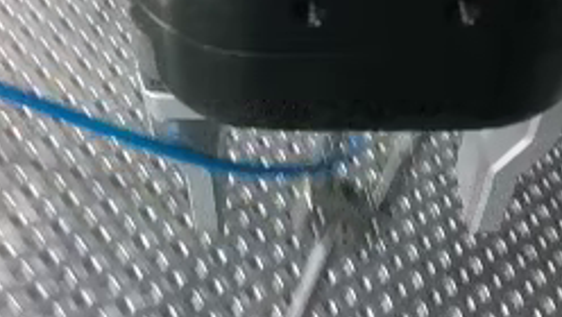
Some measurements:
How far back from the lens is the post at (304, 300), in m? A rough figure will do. 0.27
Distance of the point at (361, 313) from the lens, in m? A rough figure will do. 0.36
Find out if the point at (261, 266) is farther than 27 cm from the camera yep
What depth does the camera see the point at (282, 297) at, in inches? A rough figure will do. 14
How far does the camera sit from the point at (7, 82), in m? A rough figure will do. 0.42
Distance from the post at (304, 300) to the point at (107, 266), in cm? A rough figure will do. 12
